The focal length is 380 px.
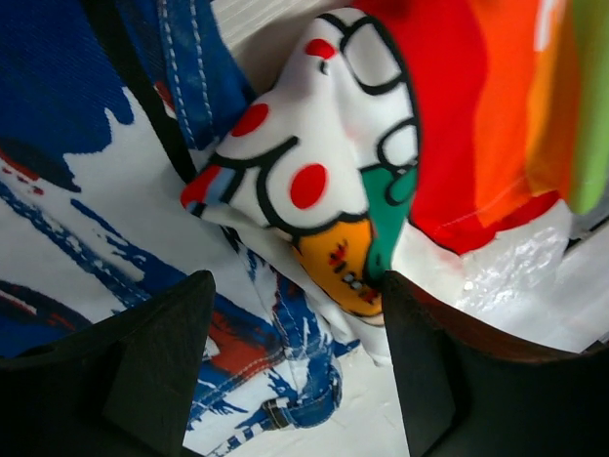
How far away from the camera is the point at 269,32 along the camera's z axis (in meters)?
0.15

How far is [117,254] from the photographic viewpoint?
13.6cm

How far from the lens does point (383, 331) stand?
16.9 cm

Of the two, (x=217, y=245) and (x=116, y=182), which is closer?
(x=116, y=182)

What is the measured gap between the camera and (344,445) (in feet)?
1.30

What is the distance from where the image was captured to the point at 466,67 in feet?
0.45

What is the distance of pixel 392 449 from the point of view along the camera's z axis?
48.0 centimetres

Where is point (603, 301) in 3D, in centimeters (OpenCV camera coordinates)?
(43.7, 10.6, 54.1)

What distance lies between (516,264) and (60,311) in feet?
1.14

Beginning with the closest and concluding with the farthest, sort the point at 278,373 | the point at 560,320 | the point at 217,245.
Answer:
the point at 217,245
the point at 278,373
the point at 560,320

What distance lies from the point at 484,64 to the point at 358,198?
0.07 meters

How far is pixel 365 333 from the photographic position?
169 millimetres

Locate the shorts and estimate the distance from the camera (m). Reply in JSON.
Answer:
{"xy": [83, 221], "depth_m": 0.123}

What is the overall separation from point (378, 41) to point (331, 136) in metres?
0.04

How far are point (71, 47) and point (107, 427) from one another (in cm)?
8.9

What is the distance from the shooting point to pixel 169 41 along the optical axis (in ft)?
0.34

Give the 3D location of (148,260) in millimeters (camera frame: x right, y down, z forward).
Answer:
(-58, 12, 143)

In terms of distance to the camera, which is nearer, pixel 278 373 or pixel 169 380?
pixel 169 380
